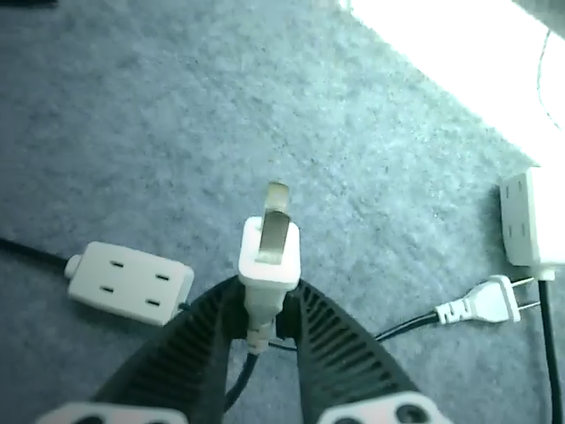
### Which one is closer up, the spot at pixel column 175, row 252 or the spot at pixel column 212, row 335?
The spot at pixel column 212, row 335

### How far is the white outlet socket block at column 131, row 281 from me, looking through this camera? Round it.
Roughly 18 cm

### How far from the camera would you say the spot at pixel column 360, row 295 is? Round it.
Roughly 20 cm

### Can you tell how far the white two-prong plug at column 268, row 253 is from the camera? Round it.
Roughly 10 cm

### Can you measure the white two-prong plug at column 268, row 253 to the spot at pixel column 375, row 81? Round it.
Roughly 17 cm

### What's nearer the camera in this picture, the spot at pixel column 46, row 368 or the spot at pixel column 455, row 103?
The spot at pixel column 46, row 368

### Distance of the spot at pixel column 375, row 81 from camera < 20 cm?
No

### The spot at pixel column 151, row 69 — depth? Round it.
Roughly 23 cm

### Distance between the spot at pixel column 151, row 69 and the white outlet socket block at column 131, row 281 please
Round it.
Roughly 12 cm

